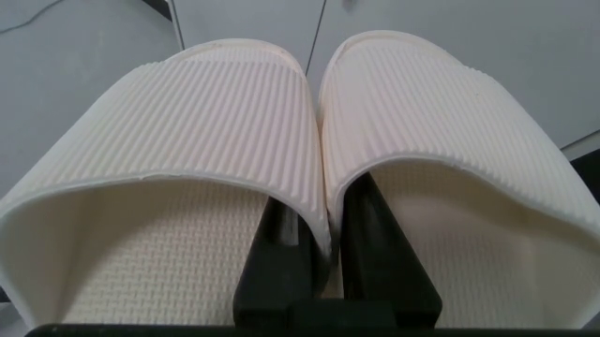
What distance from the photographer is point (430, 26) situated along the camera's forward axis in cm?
43.1

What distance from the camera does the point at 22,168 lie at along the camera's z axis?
0.767 meters

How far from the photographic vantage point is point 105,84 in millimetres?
912

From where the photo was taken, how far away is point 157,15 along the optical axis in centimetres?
82.5

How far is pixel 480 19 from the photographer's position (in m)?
0.398

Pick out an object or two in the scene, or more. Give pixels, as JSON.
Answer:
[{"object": "white slippers", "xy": [216, 122]}]

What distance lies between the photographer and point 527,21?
0.373 meters
